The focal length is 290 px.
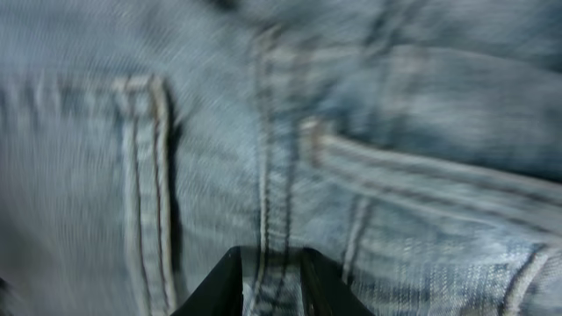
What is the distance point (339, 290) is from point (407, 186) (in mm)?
36

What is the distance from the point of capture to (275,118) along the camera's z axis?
8.6 centimetres

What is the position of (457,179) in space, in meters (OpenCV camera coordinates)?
(0.049, 0.006, 0.078)

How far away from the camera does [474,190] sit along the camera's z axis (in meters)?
0.078

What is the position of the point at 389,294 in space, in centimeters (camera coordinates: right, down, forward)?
(3.5, 4.3, 8.8)

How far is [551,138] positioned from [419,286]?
0.053 metres

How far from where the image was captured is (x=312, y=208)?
8.8cm

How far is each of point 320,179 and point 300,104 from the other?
23 mm

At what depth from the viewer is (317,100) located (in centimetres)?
8.3

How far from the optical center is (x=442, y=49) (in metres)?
0.075

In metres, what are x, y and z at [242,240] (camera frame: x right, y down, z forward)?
(-0.012, 0.028, 0.095)

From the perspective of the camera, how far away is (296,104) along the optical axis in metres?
0.084

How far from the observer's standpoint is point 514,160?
74 millimetres

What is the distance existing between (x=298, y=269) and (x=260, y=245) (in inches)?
0.59

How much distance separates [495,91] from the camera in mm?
73

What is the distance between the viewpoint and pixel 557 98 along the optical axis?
7.0 centimetres

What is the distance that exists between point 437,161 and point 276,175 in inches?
1.81

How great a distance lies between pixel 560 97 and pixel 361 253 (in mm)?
65

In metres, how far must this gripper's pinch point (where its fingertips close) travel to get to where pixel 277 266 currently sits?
0.002

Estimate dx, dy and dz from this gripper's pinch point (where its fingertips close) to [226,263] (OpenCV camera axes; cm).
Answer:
(-1.4, -0.6, -1.7)
